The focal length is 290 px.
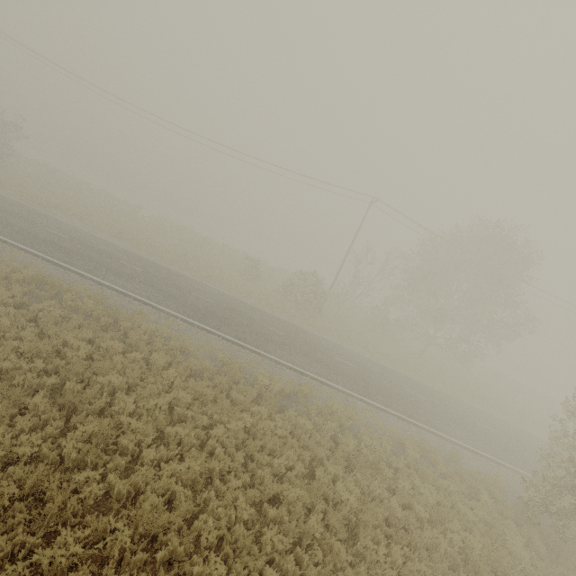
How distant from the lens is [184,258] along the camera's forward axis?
26094 mm

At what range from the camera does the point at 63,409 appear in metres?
7.31

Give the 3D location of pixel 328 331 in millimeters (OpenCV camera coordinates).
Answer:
(3426, 3652, 24094)

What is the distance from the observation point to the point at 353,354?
69.1ft

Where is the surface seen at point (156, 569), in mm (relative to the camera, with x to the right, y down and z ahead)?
(-2452, 5230, 5355)

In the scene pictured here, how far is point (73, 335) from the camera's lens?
10.1 m

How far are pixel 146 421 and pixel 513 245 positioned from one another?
91.6 feet

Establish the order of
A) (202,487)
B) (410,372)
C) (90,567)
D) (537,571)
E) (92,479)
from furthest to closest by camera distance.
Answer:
(410,372)
(537,571)
(202,487)
(92,479)
(90,567)

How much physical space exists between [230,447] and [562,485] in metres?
12.3

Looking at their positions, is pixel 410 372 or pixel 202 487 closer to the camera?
pixel 202 487

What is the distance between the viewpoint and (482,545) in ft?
29.5

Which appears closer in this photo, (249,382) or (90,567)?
(90,567)

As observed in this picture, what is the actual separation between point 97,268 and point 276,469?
1411 centimetres

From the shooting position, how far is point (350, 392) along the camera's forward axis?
15008mm

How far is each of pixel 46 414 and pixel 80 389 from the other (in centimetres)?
106

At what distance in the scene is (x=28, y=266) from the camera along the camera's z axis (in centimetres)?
1312

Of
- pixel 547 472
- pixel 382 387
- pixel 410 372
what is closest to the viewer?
pixel 547 472

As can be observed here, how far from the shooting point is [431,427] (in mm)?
15266

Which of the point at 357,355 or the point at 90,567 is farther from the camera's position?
the point at 357,355

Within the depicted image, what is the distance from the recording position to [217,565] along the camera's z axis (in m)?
5.45

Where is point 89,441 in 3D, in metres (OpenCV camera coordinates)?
(-4.78, 3.69, 6.93)
